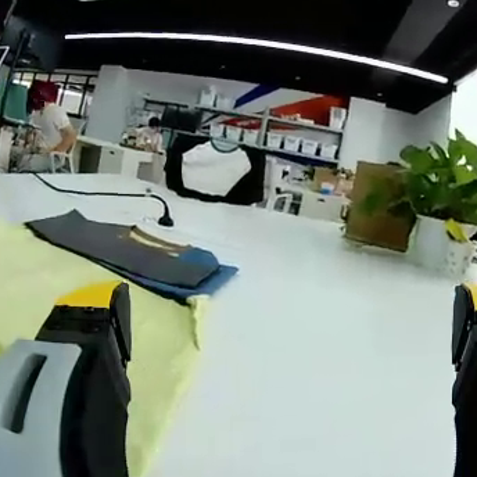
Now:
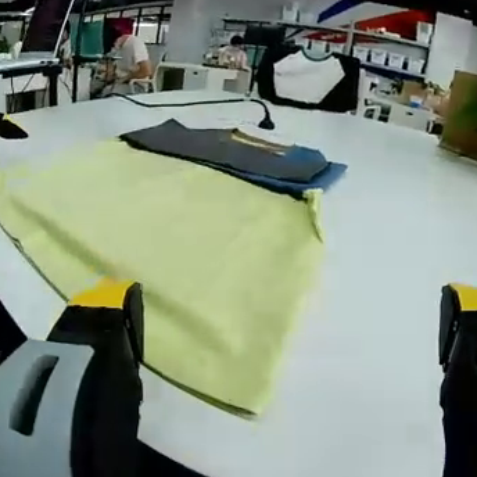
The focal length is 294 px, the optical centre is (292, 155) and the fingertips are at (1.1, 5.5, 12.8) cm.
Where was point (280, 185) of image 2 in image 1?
[167, 290]
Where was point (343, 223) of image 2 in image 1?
[224, 329]
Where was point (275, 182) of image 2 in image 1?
[162, 286]
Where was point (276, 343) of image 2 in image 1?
[149, 440]
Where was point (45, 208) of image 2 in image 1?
out of view
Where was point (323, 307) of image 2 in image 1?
[195, 410]
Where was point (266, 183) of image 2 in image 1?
[154, 288]
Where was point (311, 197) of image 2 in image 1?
[194, 303]
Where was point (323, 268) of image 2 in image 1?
[197, 376]
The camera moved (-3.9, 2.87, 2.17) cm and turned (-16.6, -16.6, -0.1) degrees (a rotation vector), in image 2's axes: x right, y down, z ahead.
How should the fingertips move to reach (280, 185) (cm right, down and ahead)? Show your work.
Same point in image 1: (167, 290)
Lens distortion: too large to triangulate
Depth ≈ 34.0 cm
Right of the camera = (x − centre x) × depth ÷ focal length = (280 − 292) × 34.0 ÷ 294 = -1.4 cm
Down from the camera = (y − centre y) × depth ÷ focal length = (185 − 155) × 34.0 ÷ 294 = 3.5 cm
From the fingertips = (right, down, depth) − fingertips = (-1.4, 3.5, 34.0) − (1.1, 5.5, 12.8) = (-2.5, -2.0, 21.2) cm
Between the fingers? no
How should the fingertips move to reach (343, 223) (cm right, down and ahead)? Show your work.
Same point in image 1: (224, 329)
Lens distortion: too large to triangulate
Depth ≈ 29.2 cm
Right of the camera ≈ 5.2 cm
Down from the camera ≈ 7.0 cm
From the fingertips = (right, down, depth) − fingertips = (5.2, 7.0, 29.2) − (1.1, 5.5, 12.8) = (4.1, 1.5, 16.4) cm
Between the fingers? no
